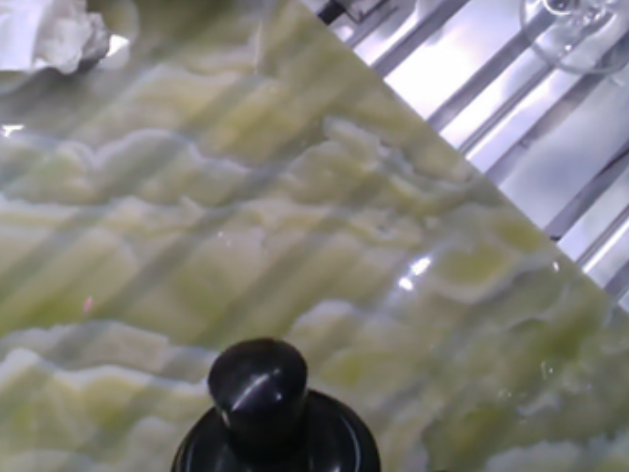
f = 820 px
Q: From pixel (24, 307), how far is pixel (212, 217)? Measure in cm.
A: My estimate is 9.1 cm.
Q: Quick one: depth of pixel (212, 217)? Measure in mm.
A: About 383 mm.
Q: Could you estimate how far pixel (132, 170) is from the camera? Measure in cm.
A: Approximately 38.6 cm.
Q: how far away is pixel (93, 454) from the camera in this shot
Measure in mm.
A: It's roughly 346 mm from the lens.
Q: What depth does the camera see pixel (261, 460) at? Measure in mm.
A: That's 232 mm.
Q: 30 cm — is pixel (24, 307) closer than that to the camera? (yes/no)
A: No
